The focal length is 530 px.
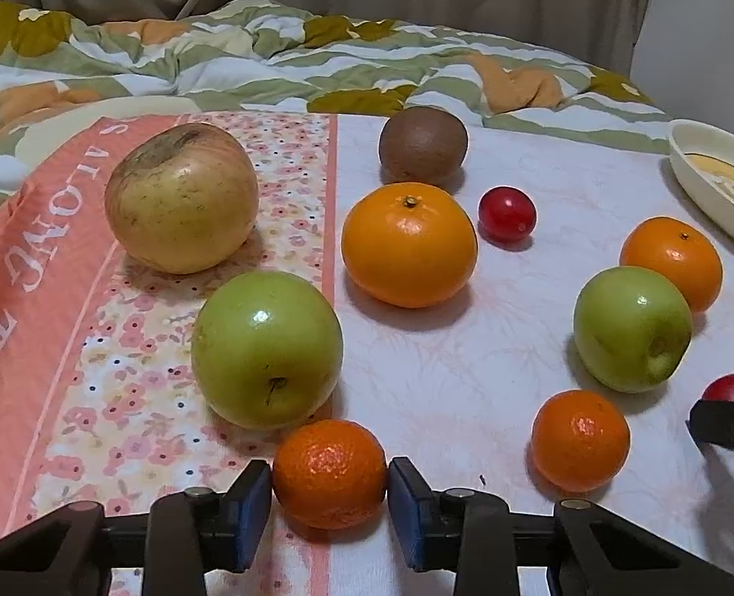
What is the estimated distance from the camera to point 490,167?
13.55 inches

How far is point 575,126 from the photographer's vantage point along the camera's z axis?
883 mm

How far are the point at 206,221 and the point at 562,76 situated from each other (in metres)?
1.040

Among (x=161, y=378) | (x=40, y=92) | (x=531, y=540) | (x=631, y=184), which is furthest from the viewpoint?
(x=40, y=92)

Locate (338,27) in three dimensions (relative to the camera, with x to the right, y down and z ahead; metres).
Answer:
(-0.056, -0.638, 1.128)

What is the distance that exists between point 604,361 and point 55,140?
741mm

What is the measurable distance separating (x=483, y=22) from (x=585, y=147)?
1215 mm

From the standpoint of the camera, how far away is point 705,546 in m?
0.161

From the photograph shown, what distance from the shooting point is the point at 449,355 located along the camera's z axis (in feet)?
0.726

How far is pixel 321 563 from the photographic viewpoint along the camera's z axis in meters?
0.152

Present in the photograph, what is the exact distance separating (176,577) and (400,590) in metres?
0.102

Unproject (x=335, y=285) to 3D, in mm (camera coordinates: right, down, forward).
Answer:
(-15, -6, 246)

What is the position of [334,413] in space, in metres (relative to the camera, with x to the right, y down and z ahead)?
(-0.012, 0.043, 0.195)

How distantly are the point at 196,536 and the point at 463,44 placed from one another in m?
1.239

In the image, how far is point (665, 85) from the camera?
1.169 meters

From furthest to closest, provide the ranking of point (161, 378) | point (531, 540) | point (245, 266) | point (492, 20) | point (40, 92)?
point (492, 20) > point (40, 92) > point (245, 266) > point (161, 378) > point (531, 540)

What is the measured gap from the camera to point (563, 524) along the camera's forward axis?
0.089 metres

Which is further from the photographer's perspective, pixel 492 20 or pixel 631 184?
pixel 492 20

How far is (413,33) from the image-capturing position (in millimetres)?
1111

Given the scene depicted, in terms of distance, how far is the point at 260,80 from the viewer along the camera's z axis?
0.836 meters

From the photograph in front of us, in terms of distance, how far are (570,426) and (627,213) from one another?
0.217 metres

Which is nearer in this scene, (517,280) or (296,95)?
(517,280)

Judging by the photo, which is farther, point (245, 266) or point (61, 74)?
point (61, 74)
